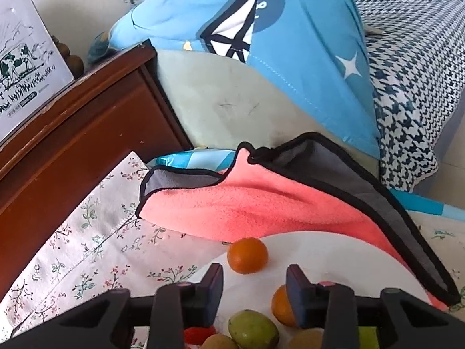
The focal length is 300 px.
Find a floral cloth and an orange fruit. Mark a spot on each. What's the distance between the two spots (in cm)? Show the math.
Floral cloth: pixel (101, 261), depth ≈ 32.5 cm
Orange fruit: pixel (246, 253), depth ≈ 21.6 cm
Gap across the image ≈ 18.2 cm
Depth gap = 32.5 − 21.6 = 10.9 cm
Straight-line distance = √(gap across the image² + depth gap²) = √(18.2² + 10.9²) = 21.2 cm
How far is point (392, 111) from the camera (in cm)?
28.5
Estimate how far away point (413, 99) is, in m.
0.348
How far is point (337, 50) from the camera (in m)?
0.216
